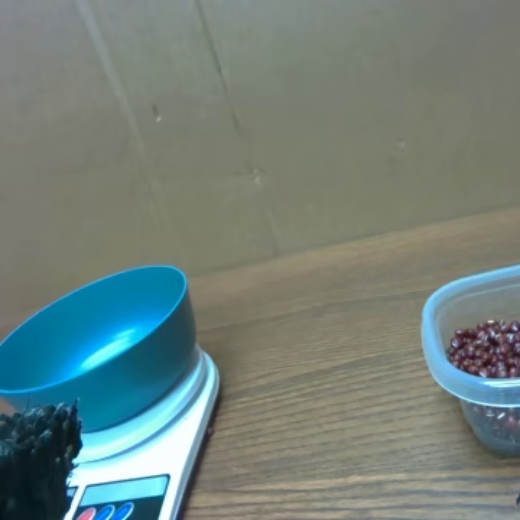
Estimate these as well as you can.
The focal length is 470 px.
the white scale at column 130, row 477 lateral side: Left.
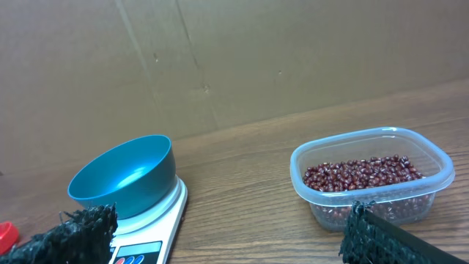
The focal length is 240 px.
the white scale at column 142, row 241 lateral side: Left.
